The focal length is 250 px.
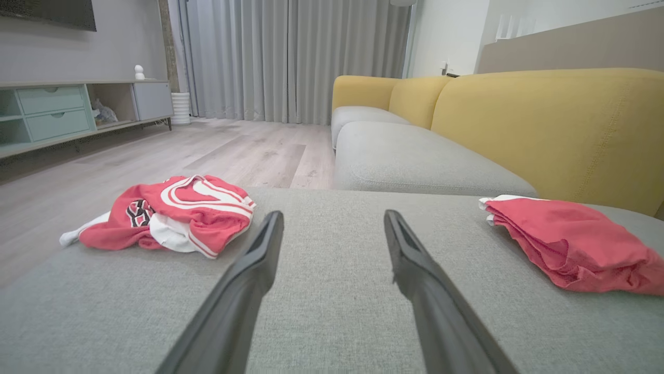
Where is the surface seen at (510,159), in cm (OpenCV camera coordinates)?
(65.0, -14.1, 90.9)

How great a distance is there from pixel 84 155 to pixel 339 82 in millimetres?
2356

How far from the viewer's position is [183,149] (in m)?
2.045

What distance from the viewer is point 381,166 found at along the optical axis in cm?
73.4

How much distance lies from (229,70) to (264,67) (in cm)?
48.3

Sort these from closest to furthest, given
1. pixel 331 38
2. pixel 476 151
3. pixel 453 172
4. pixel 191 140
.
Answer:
pixel 453 172, pixel 476 151, pixel 191 140, pixel 331 38

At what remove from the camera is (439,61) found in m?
2.300

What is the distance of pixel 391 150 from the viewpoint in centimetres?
87.2

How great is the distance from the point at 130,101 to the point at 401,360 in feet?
9.169

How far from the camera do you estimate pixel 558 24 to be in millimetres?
1342

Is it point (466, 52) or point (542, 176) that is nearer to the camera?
point (542, 176)

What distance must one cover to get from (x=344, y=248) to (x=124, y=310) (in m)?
0.217

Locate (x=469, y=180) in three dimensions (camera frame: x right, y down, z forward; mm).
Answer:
(377, -48, 694)

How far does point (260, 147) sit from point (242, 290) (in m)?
2.305

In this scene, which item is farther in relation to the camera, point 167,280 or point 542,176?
point 542,176

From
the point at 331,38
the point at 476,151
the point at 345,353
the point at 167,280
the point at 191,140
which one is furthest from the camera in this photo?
the point at 331,38

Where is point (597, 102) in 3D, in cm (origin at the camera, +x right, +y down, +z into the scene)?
(69.1, -24.8, 62.3)

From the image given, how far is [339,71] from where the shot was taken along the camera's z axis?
11.329ft

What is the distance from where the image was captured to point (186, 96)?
289.8 centimetres

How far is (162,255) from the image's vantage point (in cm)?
28.1

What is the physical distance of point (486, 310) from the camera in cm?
23.0

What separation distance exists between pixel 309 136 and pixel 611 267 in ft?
9.215

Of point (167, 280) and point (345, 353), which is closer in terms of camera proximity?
point (345, 353)
